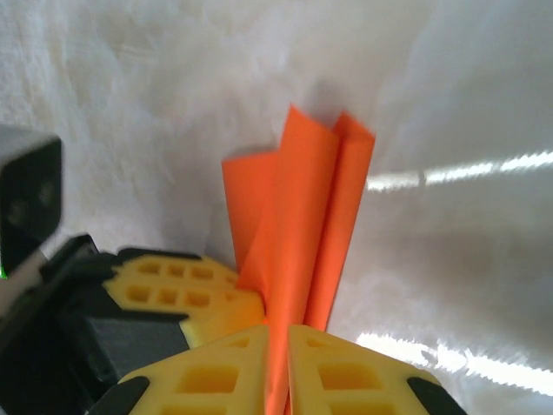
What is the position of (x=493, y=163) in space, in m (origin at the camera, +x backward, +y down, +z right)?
(-0.084, -0.011, 0.054)

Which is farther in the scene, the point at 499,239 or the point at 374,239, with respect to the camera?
the point at 374,239

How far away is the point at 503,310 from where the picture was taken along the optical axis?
8.8 centimetres

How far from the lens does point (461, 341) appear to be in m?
0.097

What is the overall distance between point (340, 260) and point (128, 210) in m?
0.180

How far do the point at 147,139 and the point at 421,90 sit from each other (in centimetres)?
16.2

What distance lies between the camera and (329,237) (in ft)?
0.391

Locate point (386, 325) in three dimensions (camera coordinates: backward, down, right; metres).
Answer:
(-0.113, 0.040, 0.037)

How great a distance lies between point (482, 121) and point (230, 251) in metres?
0.118

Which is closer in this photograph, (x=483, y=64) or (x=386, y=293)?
(x=483, y=64)

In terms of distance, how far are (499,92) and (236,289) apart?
4.58 inches

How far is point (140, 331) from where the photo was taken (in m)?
0.119

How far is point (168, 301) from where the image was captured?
138 millimetres

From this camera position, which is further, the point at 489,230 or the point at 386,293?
the point at 386,293

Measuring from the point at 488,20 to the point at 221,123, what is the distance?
105 millimetres

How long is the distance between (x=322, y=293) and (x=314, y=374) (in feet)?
0.211

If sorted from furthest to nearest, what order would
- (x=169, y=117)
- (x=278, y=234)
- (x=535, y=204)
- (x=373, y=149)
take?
1. (x=169, y=117)
2. (x=278, y=234)
3. (x=373, y=149)
4. (x=535, y=204)

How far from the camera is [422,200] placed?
0.097 meters

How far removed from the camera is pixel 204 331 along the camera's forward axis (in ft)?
0.408

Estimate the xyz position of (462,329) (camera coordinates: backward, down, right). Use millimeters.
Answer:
(-96, 35, 53)

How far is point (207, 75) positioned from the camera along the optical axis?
0.506 ft

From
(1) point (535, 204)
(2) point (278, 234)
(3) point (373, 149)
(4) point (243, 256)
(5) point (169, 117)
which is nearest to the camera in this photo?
(1) point (535, 204)

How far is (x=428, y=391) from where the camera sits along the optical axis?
58 mm
